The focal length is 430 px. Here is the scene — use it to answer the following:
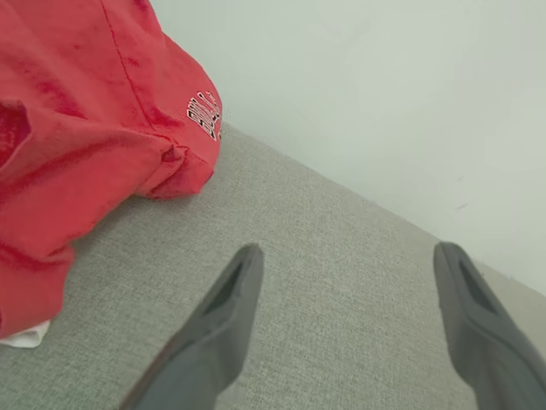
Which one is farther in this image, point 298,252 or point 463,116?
point 463,116

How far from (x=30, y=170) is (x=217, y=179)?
0.562ft

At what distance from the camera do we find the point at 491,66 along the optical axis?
0.532 m

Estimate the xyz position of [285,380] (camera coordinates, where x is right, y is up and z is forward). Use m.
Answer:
(0.007, -0.096, 0.223)

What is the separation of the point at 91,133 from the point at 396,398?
0.716ft

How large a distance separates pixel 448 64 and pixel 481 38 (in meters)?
0.050

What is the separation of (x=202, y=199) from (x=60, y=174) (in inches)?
4.83

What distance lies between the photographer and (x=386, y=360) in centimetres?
25.9

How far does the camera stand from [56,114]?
190mm

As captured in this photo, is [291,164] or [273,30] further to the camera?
[273,30]

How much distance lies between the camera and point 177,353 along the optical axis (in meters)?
0.075

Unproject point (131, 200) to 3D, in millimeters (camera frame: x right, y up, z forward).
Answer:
(-89, 2, 291)

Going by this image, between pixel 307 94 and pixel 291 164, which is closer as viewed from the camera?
pixel 291 164

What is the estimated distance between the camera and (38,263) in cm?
19.9

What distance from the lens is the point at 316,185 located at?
438 mm

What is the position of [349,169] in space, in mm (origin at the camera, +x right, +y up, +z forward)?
(116, 54, 631)

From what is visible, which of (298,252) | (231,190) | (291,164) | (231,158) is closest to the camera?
(298,252)

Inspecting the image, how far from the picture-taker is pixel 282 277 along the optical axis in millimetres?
285

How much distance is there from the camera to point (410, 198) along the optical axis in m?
0.632

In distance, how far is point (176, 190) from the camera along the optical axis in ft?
0.917

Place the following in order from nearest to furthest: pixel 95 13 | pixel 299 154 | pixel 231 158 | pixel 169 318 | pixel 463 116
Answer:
1. pixel 169 318
2. pixel 95 13
3. pixel 231 158
4. pixel 463 116
5. pixel 299 154

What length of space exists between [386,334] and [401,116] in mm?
387

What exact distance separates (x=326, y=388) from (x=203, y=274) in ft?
0.326
